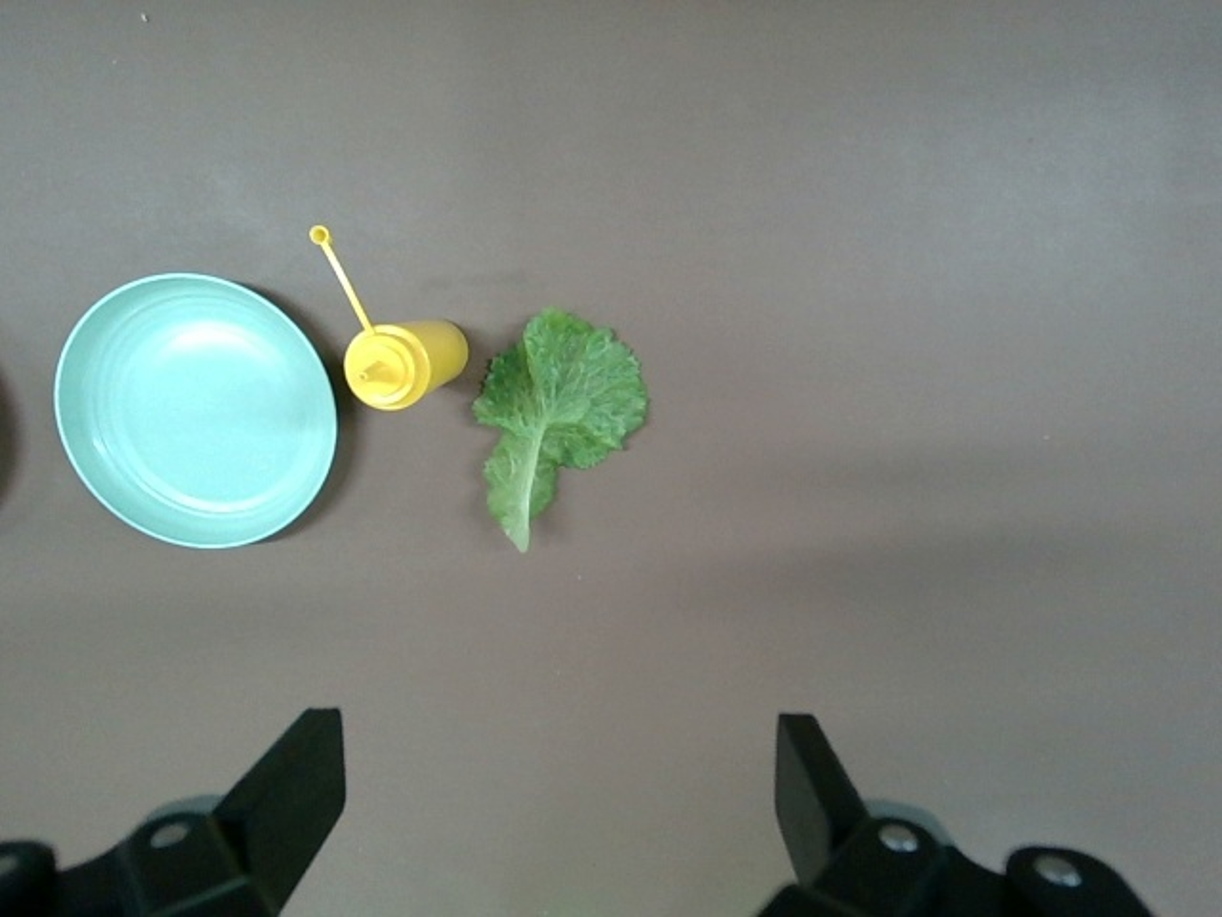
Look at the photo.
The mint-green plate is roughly 7.9 inches across.
